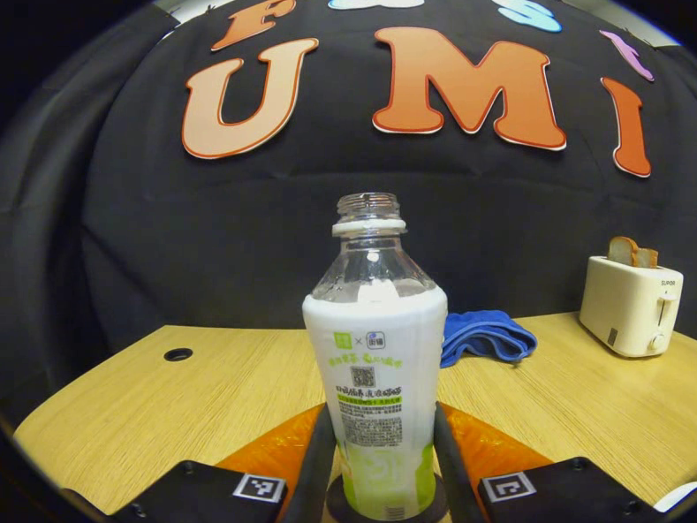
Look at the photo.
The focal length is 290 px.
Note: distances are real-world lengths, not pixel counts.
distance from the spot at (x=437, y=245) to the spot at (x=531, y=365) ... 26.5 cm
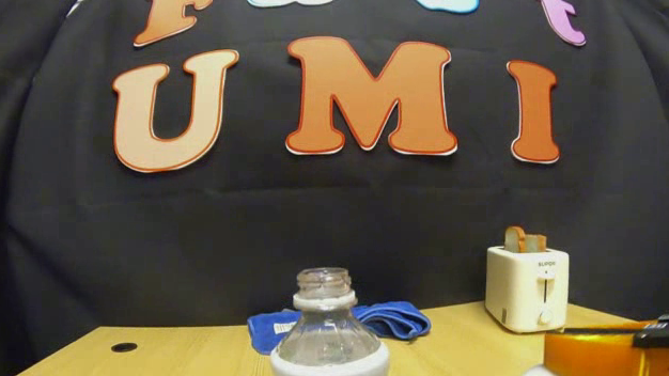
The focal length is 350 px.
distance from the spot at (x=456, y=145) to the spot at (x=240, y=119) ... 46.5 cm
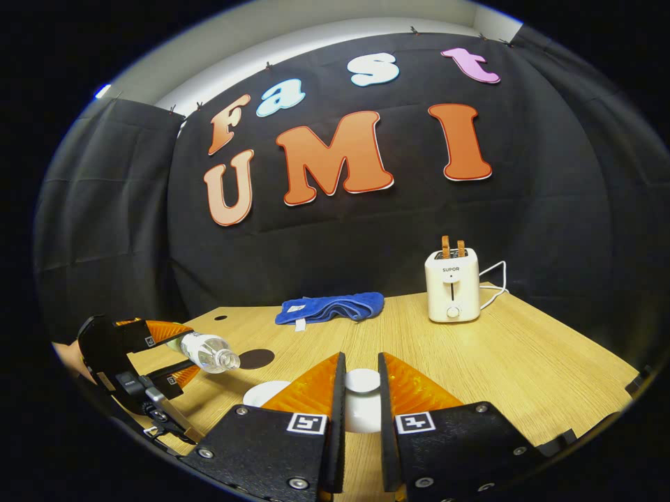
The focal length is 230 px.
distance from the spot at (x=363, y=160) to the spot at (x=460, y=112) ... 36.9 cm
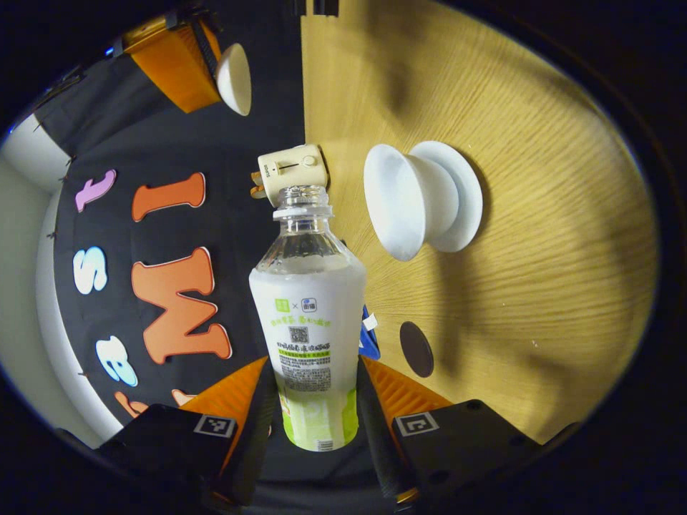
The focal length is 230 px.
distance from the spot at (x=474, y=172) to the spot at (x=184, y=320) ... 72.5 cm
